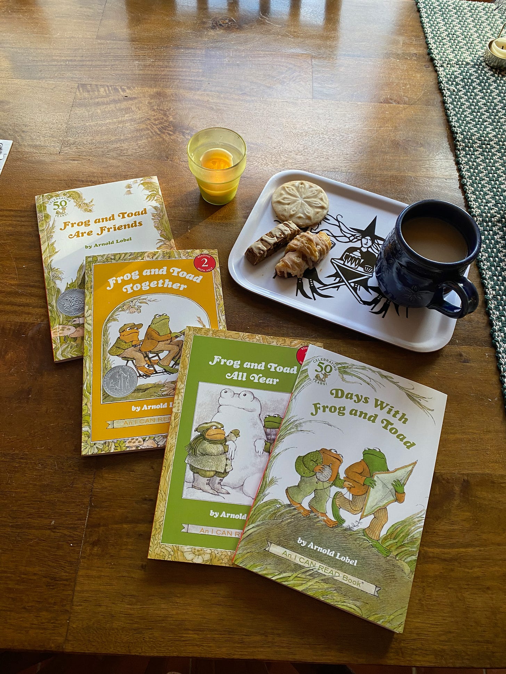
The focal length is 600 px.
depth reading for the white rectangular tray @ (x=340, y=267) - 68.0 cm
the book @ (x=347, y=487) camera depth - 57.7 cm
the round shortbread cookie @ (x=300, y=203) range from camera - 70.1 cm
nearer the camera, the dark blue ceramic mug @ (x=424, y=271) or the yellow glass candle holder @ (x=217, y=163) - the dark blue ceramic mug
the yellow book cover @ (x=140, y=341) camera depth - 63.2 cm
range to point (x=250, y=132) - 77.3 cm
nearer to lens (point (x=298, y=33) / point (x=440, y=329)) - point (x=440, y=329)
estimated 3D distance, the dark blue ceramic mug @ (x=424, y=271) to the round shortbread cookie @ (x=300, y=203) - 18.3 cm
